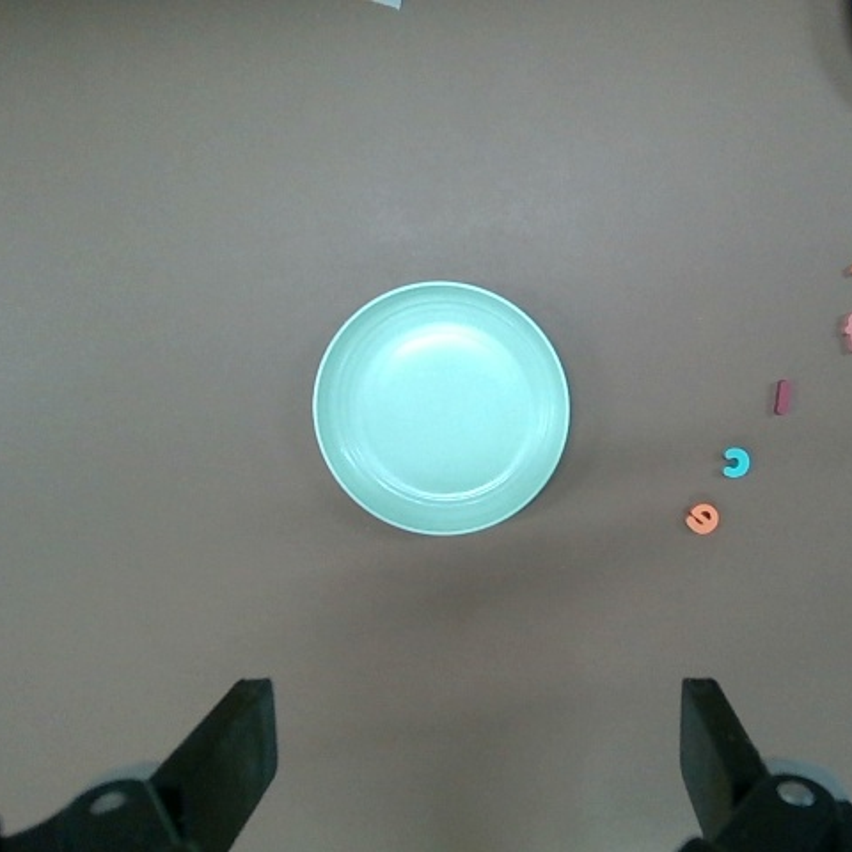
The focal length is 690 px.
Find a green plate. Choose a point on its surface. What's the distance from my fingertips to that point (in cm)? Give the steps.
Where the fingertips would meet: pixel (480, 693), depth ≈ 16.4 cm
Green plate: pixel (441, 409), depth ≈ 54.9 cm
Forward = object depth - fingertip depth = 54.9 - 16.4 = 38.5 cm
Right of the fingertips ≈ -5.6 cm
Down from the fingertips ≈ -8.2 cm
Straight-line distance = sqrt(forward^2 + right^2 + down^2) = sqrt(38.5^2 + (-5.6)^2 + (-8.2)^2) = 39.8 cm
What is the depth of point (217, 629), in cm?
57.6
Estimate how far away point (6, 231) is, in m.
0.521
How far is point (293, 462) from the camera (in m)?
0.558
